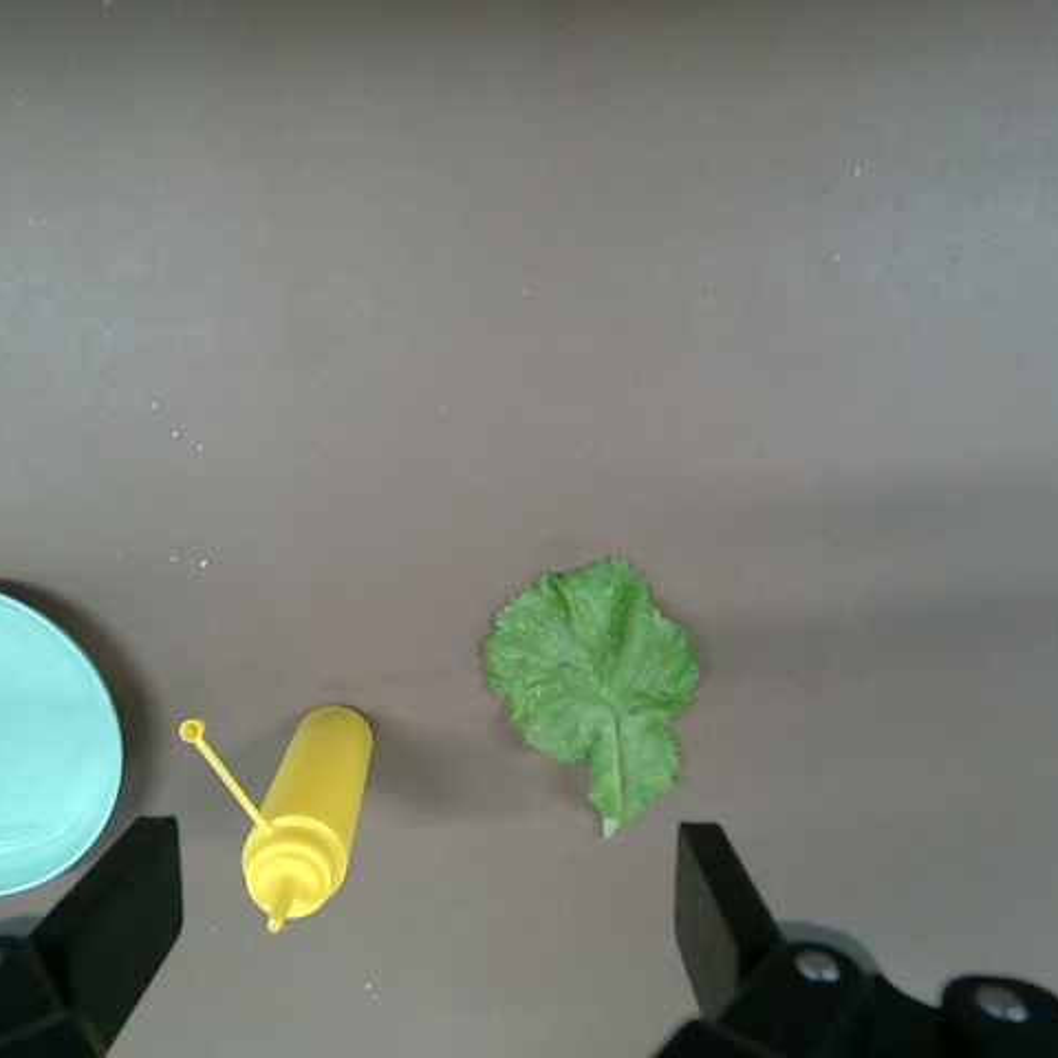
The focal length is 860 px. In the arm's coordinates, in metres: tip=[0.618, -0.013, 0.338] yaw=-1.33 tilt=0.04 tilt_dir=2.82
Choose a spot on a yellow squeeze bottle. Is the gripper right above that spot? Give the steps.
Yellow squeeze bottle: at (303, 827)
Going straight down, the gripper lands at: (479, 549)
Offset right in the image ≈ -0.078 m
Offset up in the image ≈ -0.103 m
Image right, in the arm's axes = (cos(yaw), sin(yaw)) = (cos(-1.33), sin(-1.33)) = (0.238, -0.971)
Image up, in the arm's axes = (-sin(yaw), cos(yaw)) = (0.971, 0.238)
Move = offset right × image right + offset up × image up = -0.078 × (0.238, -0.971) + (-0.103) × (0.971, 0.238) = (-0.119, 0.051) m
Goal = tip + move = (0.618, -0.013) + (-0.119, 0.051) = (0.499, 0.038) m
Distance to move = √((-0.119)² + 0.051²) = 0.129 m
Lined up (within 0.02 m)? 0.129 ≥ 0.02, so no
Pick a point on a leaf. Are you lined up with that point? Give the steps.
Leaf: at (591, 671)
Going straight down, the gripper lands at: (479, 549)
Offset right in the image ≈ 0.065 m
Offset up in the image ≈ -0.072 m
Image right, in the arm's axes = (cos(yaw), sin(yaw)) = (cos(-1.33), sin(-1.33)) = (0.238, -0.971)
Image up, in the arm's axes = (-sin(yaw), cos(yaw)) = (0.971, 0.238)
Move = offset right × image right + offset up × image up = 0.065 × (0.238, -0.971) + (-0.072) × (0.971, 0.238) = (-0.054, -0.080) m
Goal = tip + move = (0.618, -0.013) + (-0.054, -0.080) = (0.564, -0.093) m
Distance to move = √((-0.054)² + (-0.080)²) = 0.097 m
Lined up (within 0.02 m)? 0.097 ≥ 0.02, so no
